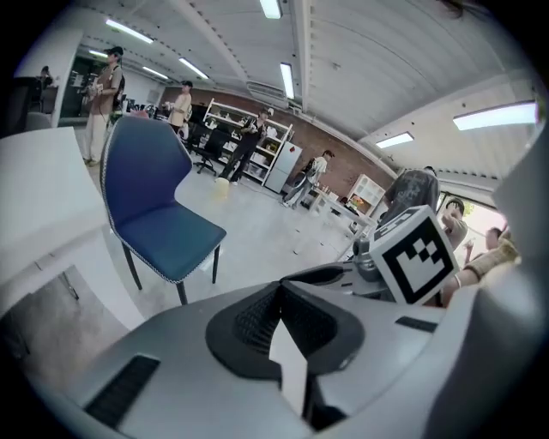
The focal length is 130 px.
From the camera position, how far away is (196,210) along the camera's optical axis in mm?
1360

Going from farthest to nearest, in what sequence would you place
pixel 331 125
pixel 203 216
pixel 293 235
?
1. pixel 331 125
2. pixel 293 235
3. pixel 203 216

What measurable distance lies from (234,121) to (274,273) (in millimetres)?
4439

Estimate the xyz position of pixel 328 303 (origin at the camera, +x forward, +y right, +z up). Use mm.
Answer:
(63, 29, -49)

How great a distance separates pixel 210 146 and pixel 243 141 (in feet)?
2.577

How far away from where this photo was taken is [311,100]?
2764 millimetres

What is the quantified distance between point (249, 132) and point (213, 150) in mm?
892

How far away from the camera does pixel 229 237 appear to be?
4.140 ft

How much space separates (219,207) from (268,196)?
174.5 cm

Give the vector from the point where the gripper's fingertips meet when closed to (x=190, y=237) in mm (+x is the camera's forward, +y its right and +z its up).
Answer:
(382, -376, -28)

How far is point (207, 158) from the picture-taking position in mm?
2511

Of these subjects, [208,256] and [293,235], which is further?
[293,235]

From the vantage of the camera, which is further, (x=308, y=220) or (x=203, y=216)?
(x=308, y=220)

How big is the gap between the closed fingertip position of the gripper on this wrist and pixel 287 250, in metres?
1.505

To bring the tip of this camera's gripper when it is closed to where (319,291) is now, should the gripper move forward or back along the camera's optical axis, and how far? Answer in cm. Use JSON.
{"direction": "back", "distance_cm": 3.0}

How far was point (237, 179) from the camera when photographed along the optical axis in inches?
111.00

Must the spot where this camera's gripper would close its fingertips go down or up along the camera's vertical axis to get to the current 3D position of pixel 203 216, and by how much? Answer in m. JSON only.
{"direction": "up", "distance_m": 0.071}

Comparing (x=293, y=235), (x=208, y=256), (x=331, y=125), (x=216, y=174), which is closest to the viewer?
(x=208, y=256)

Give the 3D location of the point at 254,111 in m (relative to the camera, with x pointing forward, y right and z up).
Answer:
(3.467, -0.731, 3.438)

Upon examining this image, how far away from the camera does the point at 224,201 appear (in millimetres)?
1904

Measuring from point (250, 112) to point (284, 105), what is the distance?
1082 millimetres

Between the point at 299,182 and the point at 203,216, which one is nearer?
the point at 203,216

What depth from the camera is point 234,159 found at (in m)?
2.410

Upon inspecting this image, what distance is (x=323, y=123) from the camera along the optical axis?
10.801ft

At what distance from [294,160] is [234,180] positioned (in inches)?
72.26

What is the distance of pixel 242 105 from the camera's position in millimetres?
3421

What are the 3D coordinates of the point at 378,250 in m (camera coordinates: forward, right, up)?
(0.077, 0.073, -0.023)
